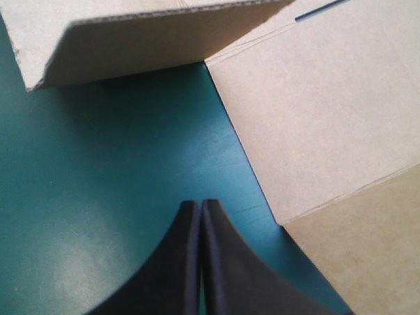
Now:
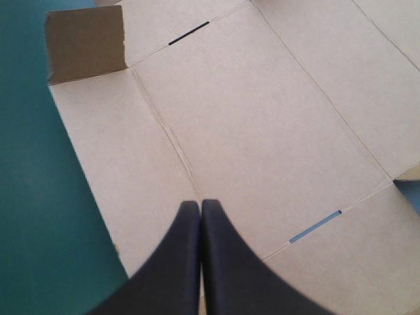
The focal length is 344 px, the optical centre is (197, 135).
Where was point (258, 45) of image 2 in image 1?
out of view
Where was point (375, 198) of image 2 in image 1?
out of view
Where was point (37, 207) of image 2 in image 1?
out of view
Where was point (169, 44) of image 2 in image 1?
out of view
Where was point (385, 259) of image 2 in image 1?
out of view
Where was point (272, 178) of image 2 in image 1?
out of view
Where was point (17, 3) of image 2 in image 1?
out of view
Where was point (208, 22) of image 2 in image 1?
out of view
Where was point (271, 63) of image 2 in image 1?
out of view
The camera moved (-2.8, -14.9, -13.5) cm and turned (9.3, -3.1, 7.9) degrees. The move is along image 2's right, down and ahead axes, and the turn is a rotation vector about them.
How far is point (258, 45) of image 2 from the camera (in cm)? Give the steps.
Match in image 1: out of view, so can't triangulate
Depth ~ 42.6 cm
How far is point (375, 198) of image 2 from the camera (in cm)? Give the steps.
Match in image 1: out of view, so can't triangulate
Depth ~ 34.9 cm
